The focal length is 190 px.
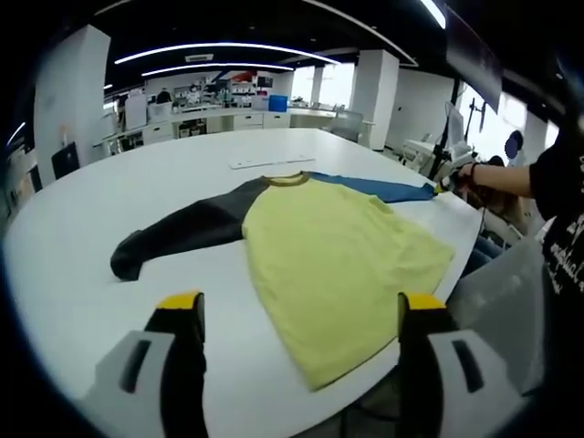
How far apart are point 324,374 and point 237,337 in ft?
0.327

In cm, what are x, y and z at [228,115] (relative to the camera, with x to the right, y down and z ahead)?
(-89.1, -124.5, 207.7)

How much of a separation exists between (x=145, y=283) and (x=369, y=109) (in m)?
4.802

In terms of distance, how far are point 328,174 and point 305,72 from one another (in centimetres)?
738.1

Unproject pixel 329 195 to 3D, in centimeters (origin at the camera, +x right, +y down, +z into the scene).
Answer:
(7.1, -4.4, 44.6)

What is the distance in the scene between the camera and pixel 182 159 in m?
0.595

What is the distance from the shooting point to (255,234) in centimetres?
30.6

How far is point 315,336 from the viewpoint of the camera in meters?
0.181

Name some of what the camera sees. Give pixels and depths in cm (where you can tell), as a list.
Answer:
- blue sleeve (379,190): 50.7 cm
- dark sleeve (182,228): 26.5 cm
- white table (81,275)
- thin pale strip (265,162): 59.9 cm
- garment (338,255): 28.8 cm

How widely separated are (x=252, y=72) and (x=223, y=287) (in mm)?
7497

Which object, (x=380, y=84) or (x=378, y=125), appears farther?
(x=378, y=125)

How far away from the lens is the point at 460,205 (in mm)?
529

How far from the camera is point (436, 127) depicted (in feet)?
11.671

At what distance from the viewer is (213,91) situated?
186.21 inches

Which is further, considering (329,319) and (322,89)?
(322,89)

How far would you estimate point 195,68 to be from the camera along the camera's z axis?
4.462 m

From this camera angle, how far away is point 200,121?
3979 mm

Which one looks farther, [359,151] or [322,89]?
[322,89]
